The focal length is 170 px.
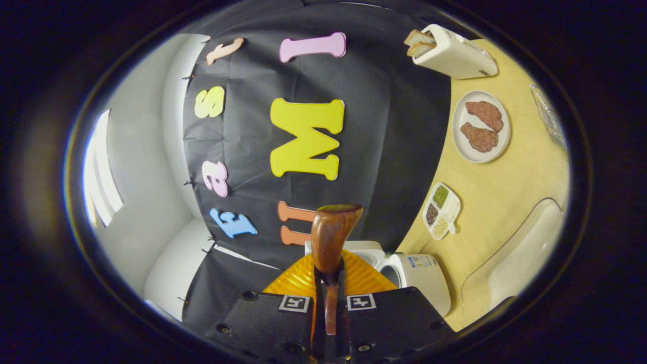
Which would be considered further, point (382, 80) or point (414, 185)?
point (414, 185)

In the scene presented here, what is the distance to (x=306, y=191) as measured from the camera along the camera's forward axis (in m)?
0.703

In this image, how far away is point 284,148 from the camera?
0.630 metres

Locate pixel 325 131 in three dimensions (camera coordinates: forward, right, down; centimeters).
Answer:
(58.2, 0.0, -23.0)

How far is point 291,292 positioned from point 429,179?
687mm

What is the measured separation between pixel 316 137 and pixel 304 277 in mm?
576

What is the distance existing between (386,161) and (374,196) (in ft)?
0.580

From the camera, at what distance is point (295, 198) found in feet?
2.392

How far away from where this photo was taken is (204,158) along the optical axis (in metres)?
0.717

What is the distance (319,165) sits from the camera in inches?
25.31

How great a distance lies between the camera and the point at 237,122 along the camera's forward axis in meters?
0.601

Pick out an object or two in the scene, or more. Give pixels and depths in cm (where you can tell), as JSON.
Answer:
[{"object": "spoon", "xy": [331, 237], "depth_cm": 9.3}, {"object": "pale see-through container", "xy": [526, 253]}, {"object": "cooker", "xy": [417, 275]}]

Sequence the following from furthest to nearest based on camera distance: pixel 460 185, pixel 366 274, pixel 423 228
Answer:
pixel 423 228, pixel 460 185, pixel 366 274

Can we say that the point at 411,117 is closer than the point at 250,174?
Yes

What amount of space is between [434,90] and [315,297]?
0.735 metres

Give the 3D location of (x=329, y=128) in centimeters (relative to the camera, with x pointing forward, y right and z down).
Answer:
(57.3, 1.4, -23.8)

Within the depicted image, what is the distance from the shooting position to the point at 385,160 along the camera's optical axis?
1.927 ft

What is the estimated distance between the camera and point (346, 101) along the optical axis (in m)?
0.516
